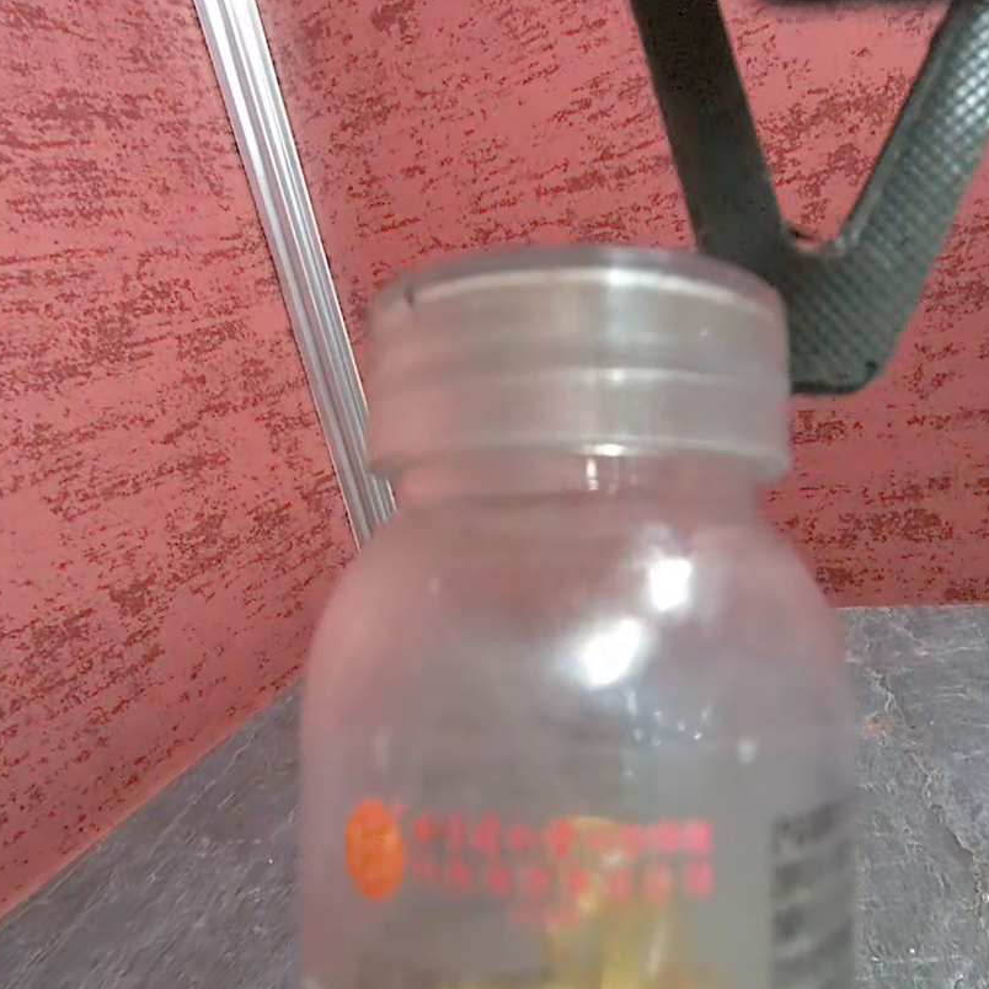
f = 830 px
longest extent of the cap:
1.4 in
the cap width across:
0.6 in
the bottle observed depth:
2.2 in
